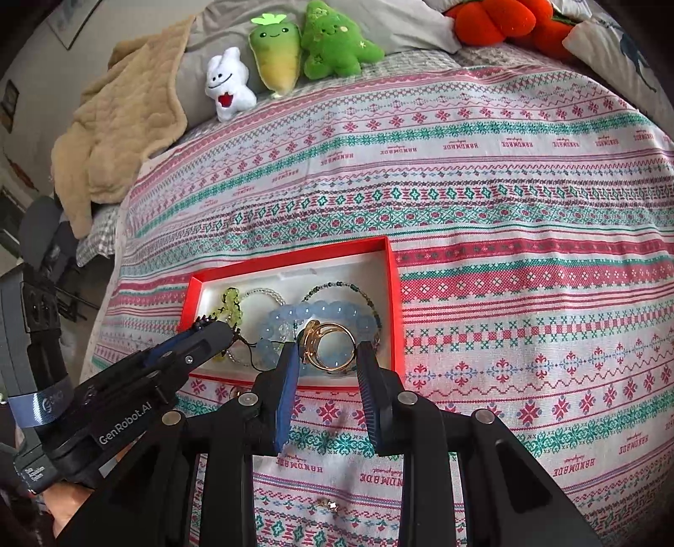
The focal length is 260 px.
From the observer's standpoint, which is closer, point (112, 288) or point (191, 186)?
point (191, 186)

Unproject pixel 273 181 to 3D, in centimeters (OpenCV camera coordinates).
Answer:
(-7.4, -13.6, 31.7)

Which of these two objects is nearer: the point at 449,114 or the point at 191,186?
the point at 449,114

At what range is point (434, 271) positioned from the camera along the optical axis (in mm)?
196

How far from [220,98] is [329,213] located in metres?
0.505

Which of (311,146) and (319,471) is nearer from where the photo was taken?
(319,471)

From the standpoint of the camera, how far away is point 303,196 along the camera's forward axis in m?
0.265

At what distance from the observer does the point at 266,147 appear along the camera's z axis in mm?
339

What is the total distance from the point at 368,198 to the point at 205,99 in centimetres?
62.8

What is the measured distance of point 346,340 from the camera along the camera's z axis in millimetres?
163

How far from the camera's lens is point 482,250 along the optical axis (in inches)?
7.05

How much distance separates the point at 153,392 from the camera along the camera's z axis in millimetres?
99

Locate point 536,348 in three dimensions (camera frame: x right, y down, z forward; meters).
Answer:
(0.144, 0.045, 0.133)

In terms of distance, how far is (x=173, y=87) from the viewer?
475mm

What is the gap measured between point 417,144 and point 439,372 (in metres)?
0.239

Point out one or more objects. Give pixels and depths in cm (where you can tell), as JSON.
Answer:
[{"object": "blue bead bracelet", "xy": [320, 314]}, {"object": "green charm", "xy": [230, 304], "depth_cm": 20.9}]

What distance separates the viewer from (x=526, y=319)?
145 mm

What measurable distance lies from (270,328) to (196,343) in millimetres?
57
